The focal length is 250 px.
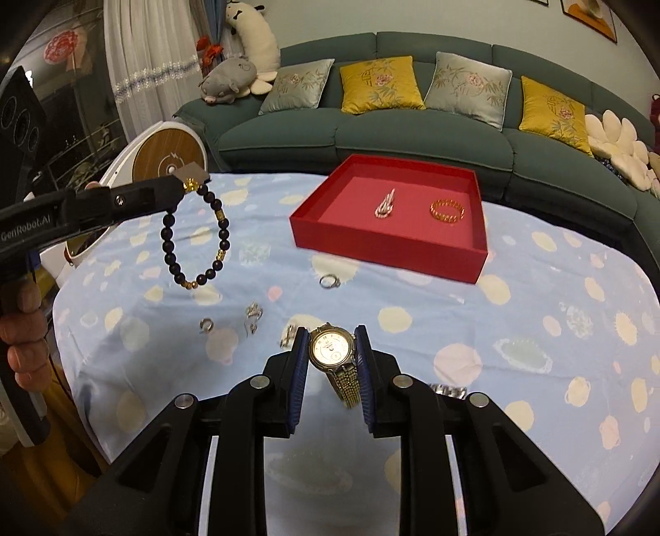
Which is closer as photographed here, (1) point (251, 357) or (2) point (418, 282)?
(1) point (251, 357)

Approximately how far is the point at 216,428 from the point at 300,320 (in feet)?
0.64

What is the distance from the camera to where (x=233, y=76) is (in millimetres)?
1061

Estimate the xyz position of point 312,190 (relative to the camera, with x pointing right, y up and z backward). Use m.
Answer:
(-0.035, 0.146, -0.466)

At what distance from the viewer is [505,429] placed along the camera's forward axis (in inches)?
1.87

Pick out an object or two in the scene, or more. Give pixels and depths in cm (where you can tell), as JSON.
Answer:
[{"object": "ring", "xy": [329, 280]}, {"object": "red tray", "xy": [388, 251], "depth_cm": 28.0}, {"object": "spotted blue cloth", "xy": [536, 313], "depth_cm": 21.5}, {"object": "gold watch", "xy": [332, 346], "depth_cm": 11.7}, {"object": "silver watch", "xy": [448, 390]}, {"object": "table", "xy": [194, 243], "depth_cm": 38.8}]

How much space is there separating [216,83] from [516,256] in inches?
59.29

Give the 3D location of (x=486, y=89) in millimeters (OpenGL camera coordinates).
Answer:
(732, 837, -801)

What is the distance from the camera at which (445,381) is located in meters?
0.19

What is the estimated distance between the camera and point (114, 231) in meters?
0.49

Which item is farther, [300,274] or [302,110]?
[302,110]

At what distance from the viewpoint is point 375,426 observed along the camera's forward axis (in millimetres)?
65

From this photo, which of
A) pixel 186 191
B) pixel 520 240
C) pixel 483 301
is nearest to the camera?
pixel 186 191

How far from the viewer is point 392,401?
0.07m

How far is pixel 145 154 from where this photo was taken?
873mm

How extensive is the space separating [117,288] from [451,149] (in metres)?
1.01

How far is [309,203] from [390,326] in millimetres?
205

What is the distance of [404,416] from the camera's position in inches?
2.57
